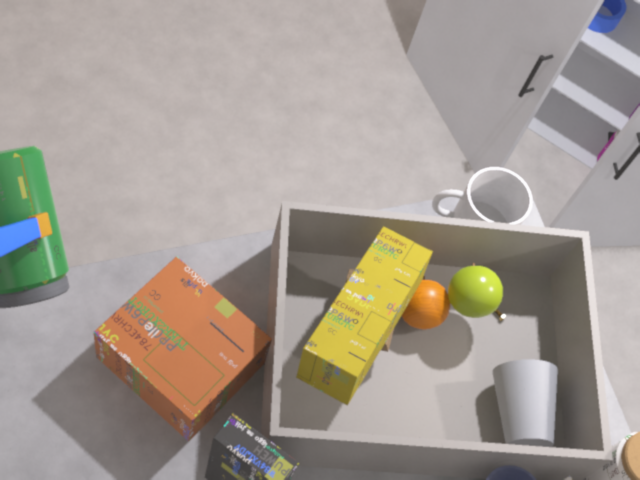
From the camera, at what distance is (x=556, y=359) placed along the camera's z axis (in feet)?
4.488

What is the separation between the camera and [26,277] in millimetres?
997

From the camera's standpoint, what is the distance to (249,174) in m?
2.497

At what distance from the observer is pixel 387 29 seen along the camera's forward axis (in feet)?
9.085

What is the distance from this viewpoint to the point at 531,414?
124.8cm

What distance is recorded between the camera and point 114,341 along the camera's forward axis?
3.932ft

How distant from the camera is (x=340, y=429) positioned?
1278 mm

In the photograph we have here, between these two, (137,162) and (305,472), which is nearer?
(305,472)

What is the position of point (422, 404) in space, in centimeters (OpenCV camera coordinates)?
(13.1, 21.0, 131.0)

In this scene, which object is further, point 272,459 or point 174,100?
point 174,100

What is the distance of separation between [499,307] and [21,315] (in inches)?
24.66

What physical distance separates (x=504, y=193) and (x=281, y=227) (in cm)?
34.8

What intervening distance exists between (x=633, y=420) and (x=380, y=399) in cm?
125.1

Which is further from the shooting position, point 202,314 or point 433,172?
point 433,172

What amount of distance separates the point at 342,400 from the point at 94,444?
0.304m

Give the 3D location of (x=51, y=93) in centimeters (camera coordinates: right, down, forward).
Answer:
(-65.8, -35.9, 251.5)

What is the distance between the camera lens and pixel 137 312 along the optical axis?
1.219 meters
